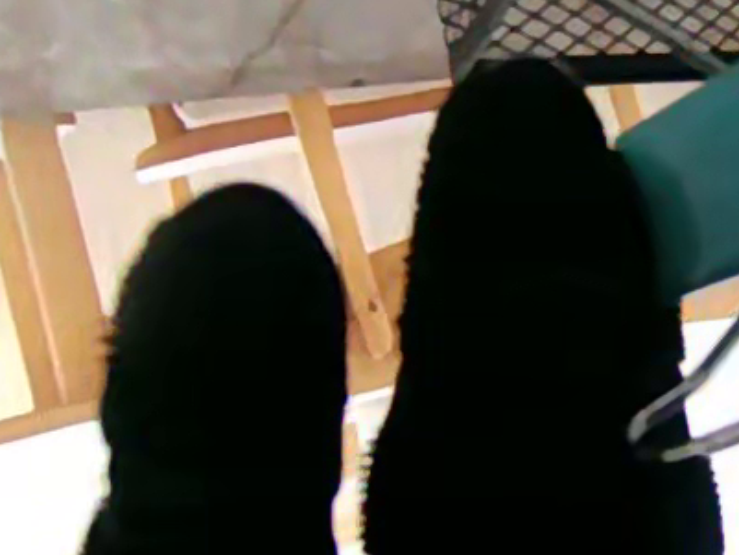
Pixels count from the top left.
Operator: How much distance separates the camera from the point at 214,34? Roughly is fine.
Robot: 14 inches
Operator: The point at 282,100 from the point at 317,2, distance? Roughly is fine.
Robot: 3 inches
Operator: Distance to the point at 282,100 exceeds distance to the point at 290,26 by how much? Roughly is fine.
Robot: 2 inches
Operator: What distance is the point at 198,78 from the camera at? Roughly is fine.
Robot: 15 inches
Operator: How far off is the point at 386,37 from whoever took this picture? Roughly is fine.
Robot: 15 inches
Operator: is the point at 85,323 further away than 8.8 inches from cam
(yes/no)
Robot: yes
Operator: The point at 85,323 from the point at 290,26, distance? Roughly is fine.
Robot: 5 inches
